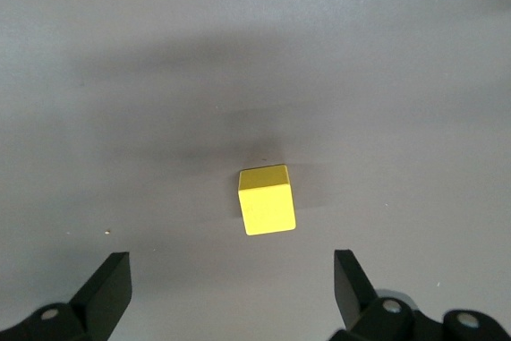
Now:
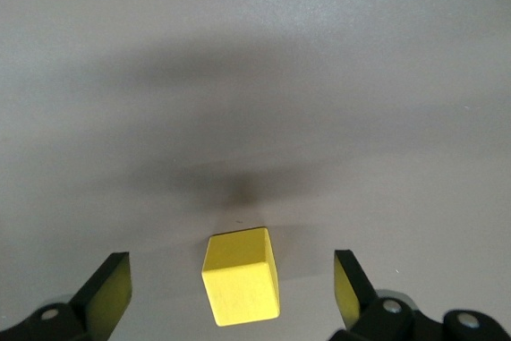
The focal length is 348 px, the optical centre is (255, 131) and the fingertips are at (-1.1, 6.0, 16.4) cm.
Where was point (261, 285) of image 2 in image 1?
[283, 203]
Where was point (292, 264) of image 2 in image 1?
[304, 195]
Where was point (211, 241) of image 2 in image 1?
[242, 174]
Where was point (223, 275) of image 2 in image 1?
[254, 193]
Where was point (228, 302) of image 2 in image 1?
[257, 215]
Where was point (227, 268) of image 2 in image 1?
[258, 188]
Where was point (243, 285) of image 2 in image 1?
[269, 202]
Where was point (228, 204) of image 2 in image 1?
[255, 145]
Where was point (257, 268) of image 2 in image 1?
[281, 187]
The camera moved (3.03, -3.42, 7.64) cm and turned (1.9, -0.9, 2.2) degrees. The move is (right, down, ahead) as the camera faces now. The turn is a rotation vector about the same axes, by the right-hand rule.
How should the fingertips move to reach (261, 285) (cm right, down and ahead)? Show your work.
Same point in image 1: (283, 203)
Lens distortion: small
Corrected for the turn = (283, 203) rotated by (-1.9, 0.9, -2.2) degrees = (292, 214)
Parallax in y = 214 - 285 = -71 px
Pixels from centre = 214 - 131 = 83 px
Depth = (focal length * move down - pixels from centre * move ahead) / parallax = (348 * (-3.42) - 83 * 7.64) / (-71) = (-1190.16 - 634.12) / (-71) = -1824.28 / (-71) = 25.7 cm
Right of the camera: about 0.5 cm
Down from the camera: about 11.5 cm
From the fingertips = (right, down, depth) - fingertips = (0.5, 11.5, 25.7) - (-1.1, 6.0, 16.4) = (1.6, 5.5, 9.3) cm
Between the fingers? no
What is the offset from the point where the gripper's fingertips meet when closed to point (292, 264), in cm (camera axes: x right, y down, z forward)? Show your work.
Same point in image 1: (304, 195)
Lens distortion: small
Corrected for the turn = (304, 195) rotated by (-1.9, 0.9, -2.2) degrees = (313, 205)
Parallax in y = 205 - 264 = -59 px
Pixels from centre = 205 - 131 = 74 px
Depth = (focal length * move down - pixels from centre * move ahead) / parallax = (348 * (-3.42) - 74 * 7.64) / (-59) = (-1190.16 - 565.36) / (-59) = -1755.52 / (-59) = 29.8 cm
Right of the camera = (x - centre x) * depth / focal length = (292 - 255) * 29.8 / 348 = 3.2 cm
Down from the camera = (y - centre y) * depth / focal length = (264 - 131) * 29.8 / 348 = 11.4 cm
From the fingertips = (right, down, depth) - fingertips = (3.2, 11.4, 29.8) - (-1.1, 6.0, 16.4) = (4.3, 5.4, 13.4) cm
Between the fingers? no
